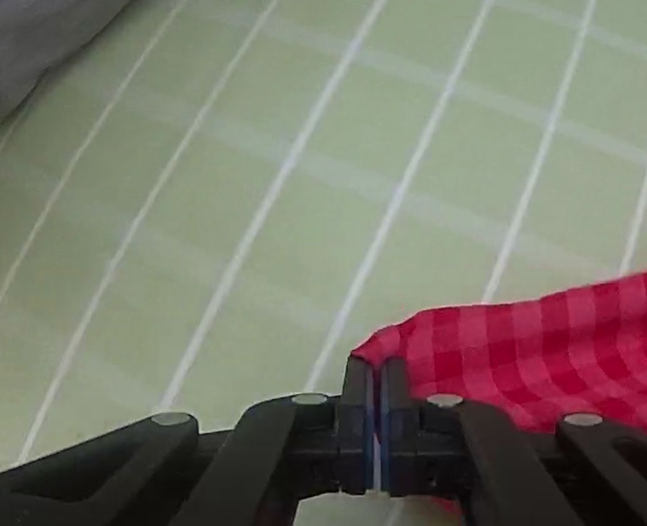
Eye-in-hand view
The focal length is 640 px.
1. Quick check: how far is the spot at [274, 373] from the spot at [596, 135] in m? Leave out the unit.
0.135
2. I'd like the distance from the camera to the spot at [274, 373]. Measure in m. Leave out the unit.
0.193
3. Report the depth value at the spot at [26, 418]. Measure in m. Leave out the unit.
0.196
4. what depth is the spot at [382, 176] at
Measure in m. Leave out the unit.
0.208
